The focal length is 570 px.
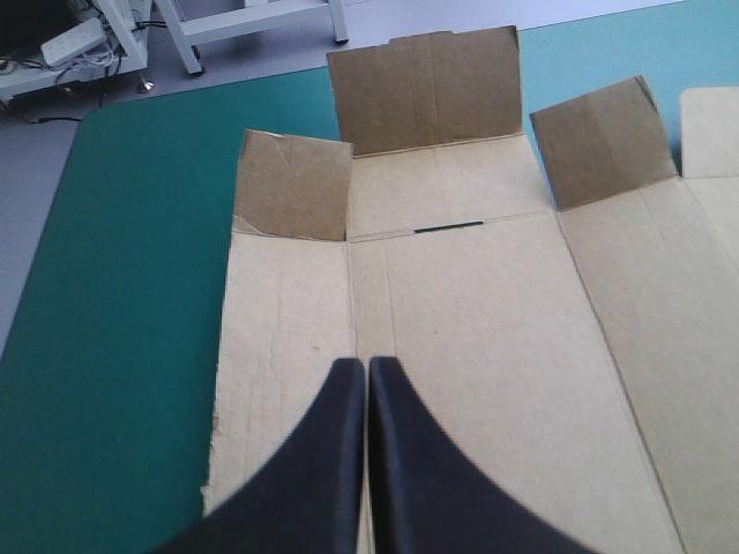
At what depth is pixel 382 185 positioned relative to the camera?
21.02 inches

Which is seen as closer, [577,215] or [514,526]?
[514,526]

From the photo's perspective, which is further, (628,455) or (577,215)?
(577,215)

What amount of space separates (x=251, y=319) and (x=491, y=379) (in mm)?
186

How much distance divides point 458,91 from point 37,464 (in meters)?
0.457

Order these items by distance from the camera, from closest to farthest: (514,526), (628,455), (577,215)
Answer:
(514,526), (628,455), (577,215)

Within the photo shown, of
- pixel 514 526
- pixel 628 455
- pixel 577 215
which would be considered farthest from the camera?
pixel 577 215

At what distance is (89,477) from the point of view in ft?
1.317

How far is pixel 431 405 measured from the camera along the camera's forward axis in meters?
0.397

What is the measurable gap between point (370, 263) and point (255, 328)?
10.8 centimetres

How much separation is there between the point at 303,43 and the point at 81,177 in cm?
166.1

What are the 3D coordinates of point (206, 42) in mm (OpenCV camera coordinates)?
(-574, -748, 2081)

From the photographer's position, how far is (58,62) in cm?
204.6

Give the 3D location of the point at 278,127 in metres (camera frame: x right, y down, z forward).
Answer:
(-0.092, -0.129, 0.608)

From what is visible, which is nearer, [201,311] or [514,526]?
[514,526]

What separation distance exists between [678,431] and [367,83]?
0.370m

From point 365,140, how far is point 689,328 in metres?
0.319

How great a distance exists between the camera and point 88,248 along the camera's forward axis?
534 millimetres

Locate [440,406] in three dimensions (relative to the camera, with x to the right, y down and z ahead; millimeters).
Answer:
(52, 110, 396)

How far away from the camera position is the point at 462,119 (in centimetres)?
54.8

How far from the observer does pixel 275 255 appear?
483mm

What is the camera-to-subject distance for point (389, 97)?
1.757 ft

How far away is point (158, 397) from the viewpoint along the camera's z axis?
1.413 feet
